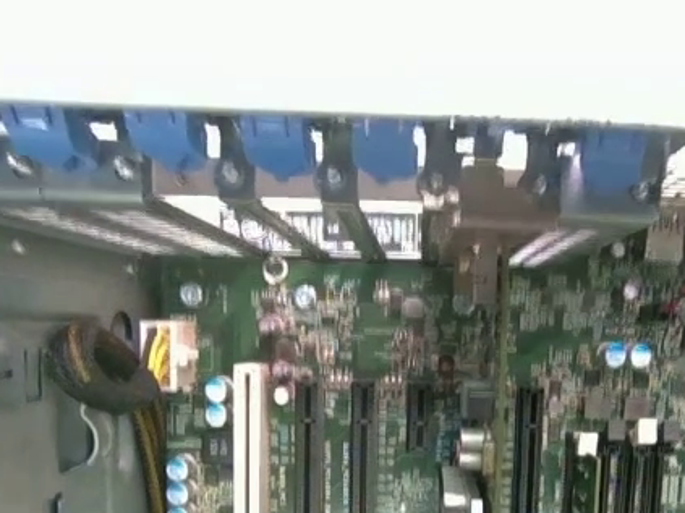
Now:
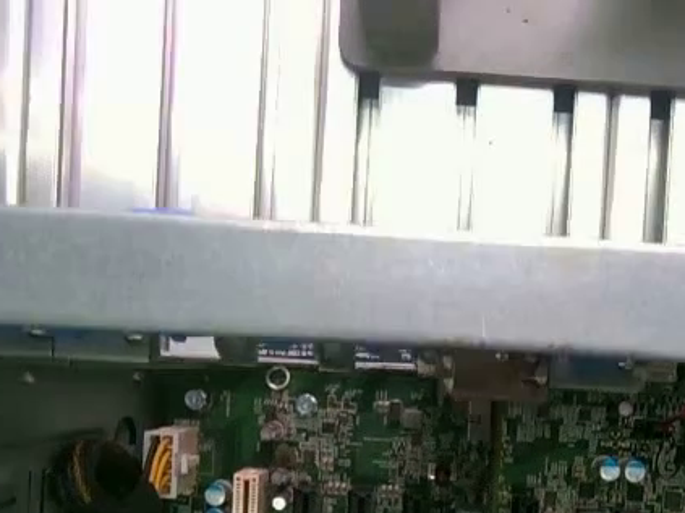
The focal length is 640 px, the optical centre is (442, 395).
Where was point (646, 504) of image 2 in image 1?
[652, 391]
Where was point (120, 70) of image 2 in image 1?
out of view
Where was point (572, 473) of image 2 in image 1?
[577, 361]
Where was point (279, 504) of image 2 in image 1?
[281, 398]
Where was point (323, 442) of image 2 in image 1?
[323, 335]
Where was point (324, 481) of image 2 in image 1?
[326, 375]
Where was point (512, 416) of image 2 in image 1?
[515, 304]
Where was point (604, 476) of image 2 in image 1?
[610, 362]
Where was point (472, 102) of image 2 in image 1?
out of view
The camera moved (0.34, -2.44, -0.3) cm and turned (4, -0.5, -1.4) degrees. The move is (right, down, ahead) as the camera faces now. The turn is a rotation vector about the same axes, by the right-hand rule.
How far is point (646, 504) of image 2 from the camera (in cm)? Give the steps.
In image 1: (652, 391)
Lens distortion: small
Corrected for the turn = (652, 391) rotated by (-4, 0.5, 1.4) degrees = (658, 441)
Disparity in y = 441 - 504 = -63 px
Pixels from centre = 441 - 395 = 46 px
Depth = (focal length * move down - pixels from centre * move ahead) / disparity = (640 * (-2.44) - 46 * (-0.3)) / (-63) = (-1561.6 - (-13.8)) / (-63) = -1547.8 / (-63) = 24.6 cm
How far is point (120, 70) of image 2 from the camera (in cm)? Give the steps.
In image 1: out of view, so can't triangulate
Depth: about 24.9 cm
